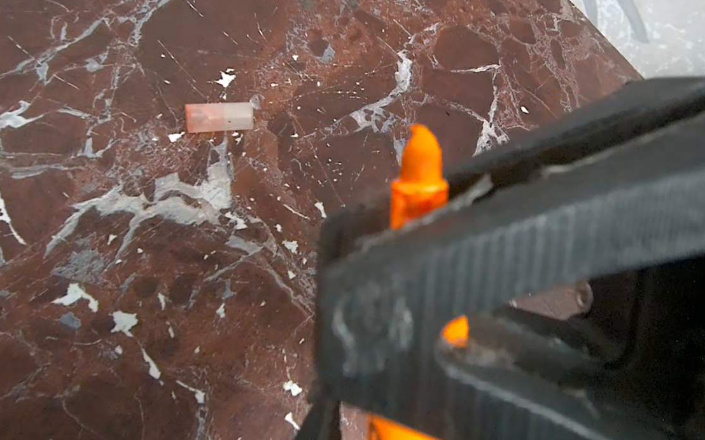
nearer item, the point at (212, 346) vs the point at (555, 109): The point at (212, 346).
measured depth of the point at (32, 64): 0.24 m.
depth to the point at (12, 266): 0.21 m.
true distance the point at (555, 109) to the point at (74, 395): 0.38 m.
